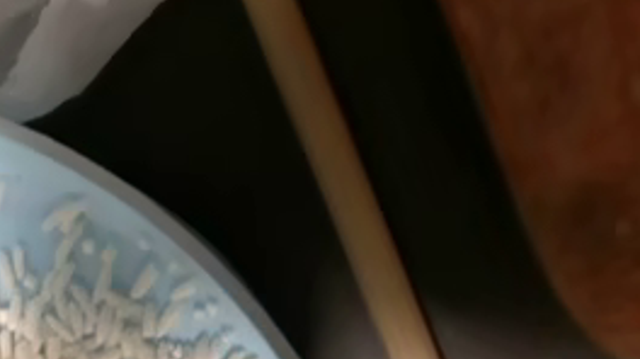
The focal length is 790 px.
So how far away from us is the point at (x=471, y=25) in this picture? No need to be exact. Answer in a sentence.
The point at (x=471, y=25) has a depth from the camera of 10 cm.
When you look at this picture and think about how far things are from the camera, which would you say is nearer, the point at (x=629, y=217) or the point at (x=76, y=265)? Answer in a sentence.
In the depth comparison of the point at (x=629, y=217) and the point at (x=76, y=265), the closer one is the point at (x=629, y=217).
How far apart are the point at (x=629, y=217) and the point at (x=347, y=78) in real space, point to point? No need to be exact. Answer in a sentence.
From the point at (x=629, y=217) to the point at (x=347, y=78) it is 5 cm.
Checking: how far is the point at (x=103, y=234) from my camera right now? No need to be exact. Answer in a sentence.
Judging by eye, the point at (x=103, y=234) is 12 cm from the camera.
